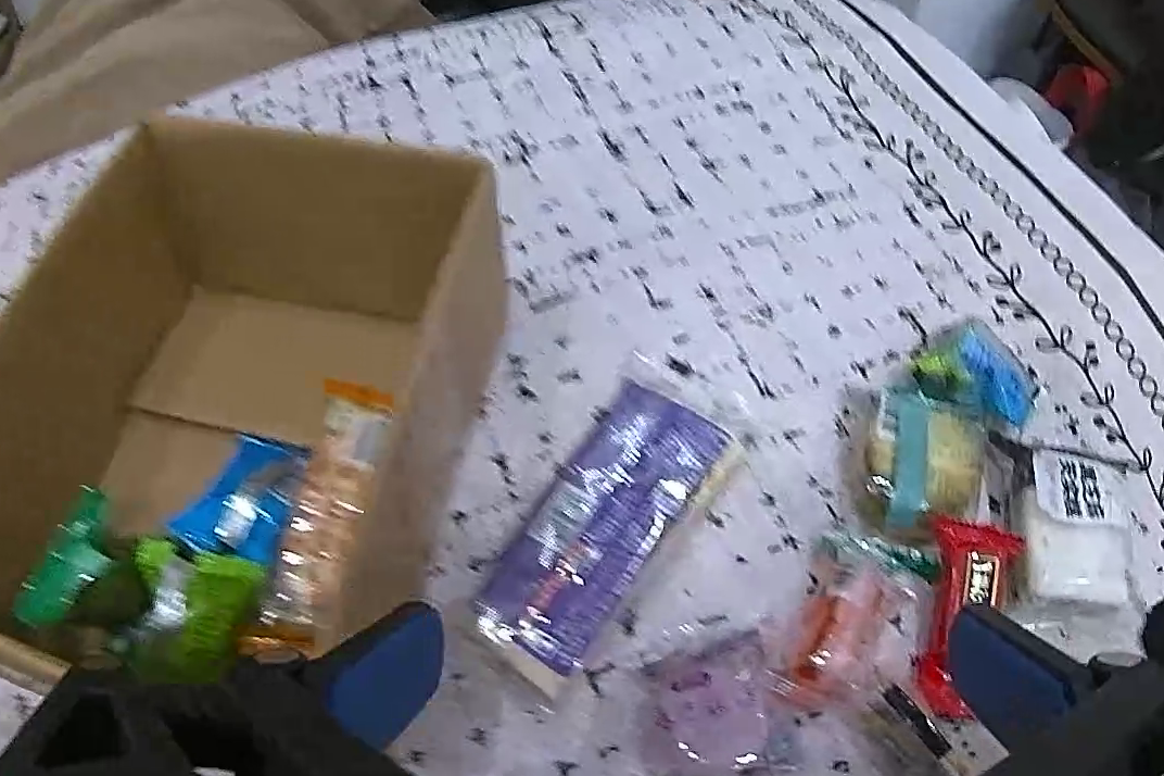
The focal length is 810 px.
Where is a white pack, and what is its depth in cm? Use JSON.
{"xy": [1074, 528], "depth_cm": 29.0}
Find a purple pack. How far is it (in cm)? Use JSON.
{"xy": [601, 510], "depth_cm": 27.4}
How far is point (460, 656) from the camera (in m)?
0.27
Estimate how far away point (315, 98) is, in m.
0.42
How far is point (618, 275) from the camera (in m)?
0.36
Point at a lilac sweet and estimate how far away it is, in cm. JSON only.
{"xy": [709, 709], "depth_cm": 24.4}
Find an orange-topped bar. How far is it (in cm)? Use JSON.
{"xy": [330, 496], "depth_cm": 25.5}
